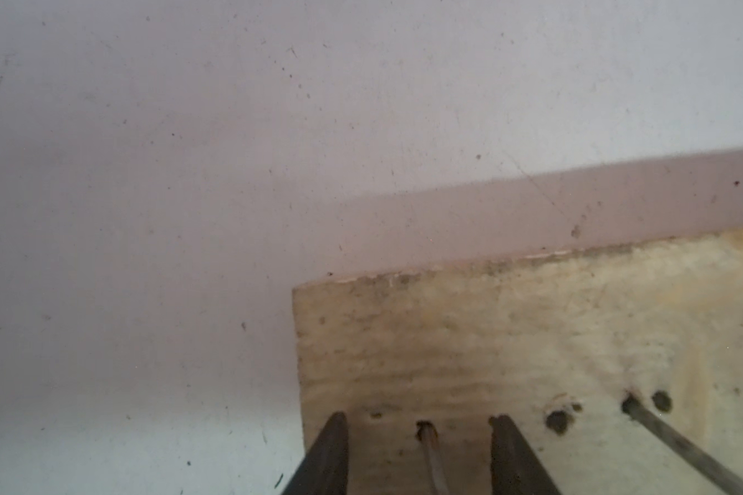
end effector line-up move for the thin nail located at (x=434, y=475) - right 0.4 cm, down 0.4 cm
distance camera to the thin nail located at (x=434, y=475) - 9.1 cm
